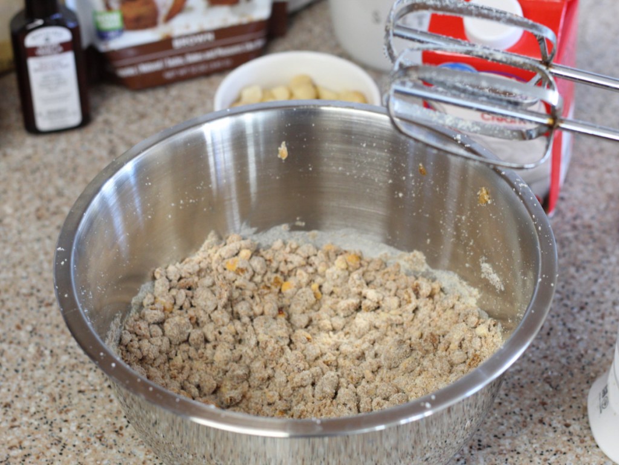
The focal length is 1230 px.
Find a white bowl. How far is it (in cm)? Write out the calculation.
Pixel: (292, 68)
Endpoints: (222, 81), (367, 74)
Apparent span = sqrt((367 - 222)^2 + (81 - 74)^2) = 145 px
Actual span: about 9.9 cm
Distance from the camera = focal length * actual span / apparent span = 1230 * 9.9 / 145 = 84.0 cm
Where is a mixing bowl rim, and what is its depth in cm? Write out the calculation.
Pixel: (288, 424)
Endpoints: (57, 293), (537, 331)
Apparent span = sqrt((537 - 57)^2 + (331 - 293)^2) = 482 px
Actual span: about 22.1 cm
Distance from the camera = focal length * actual span / apparent span = 1230 * 22.1 / 482 = 56.4 cm
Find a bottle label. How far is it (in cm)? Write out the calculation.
Pixel: (52, 78)
Endpoints: (46, 27), (58, 129)
Apparent span = sqrt((58 - 46)^2 + (129 - 27)^2) = 103 px
Actual span: about 6.7 cm
Distance from the camera = focal length * actual span / apparent span = 1230 * 6.7 / 103 = 80.0 cm
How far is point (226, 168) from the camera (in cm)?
71.0
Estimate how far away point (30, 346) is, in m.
0.705
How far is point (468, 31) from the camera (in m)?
0.711
